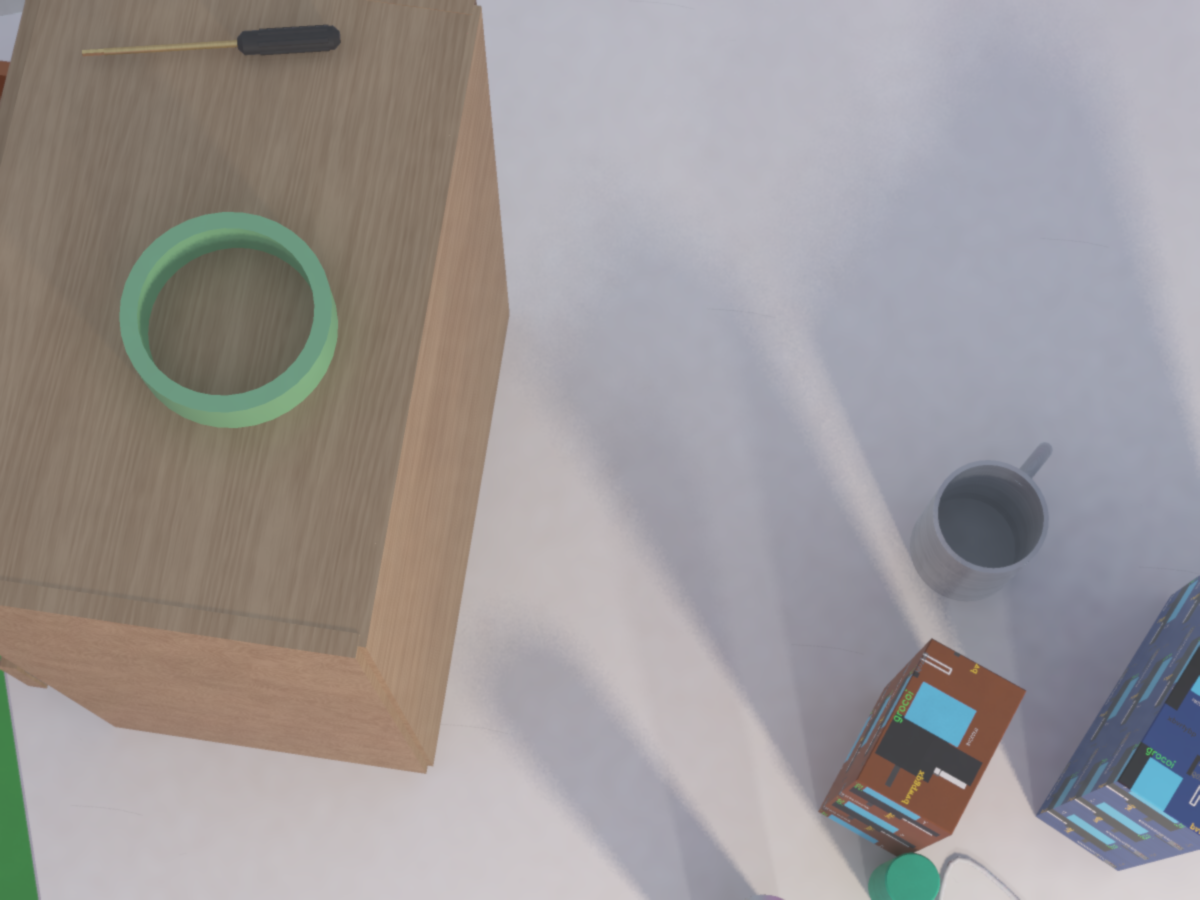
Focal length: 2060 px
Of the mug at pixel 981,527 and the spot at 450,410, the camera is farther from the mug at pixel 981,527.
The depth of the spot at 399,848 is 128 cm.
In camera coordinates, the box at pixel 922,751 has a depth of 112 cm.
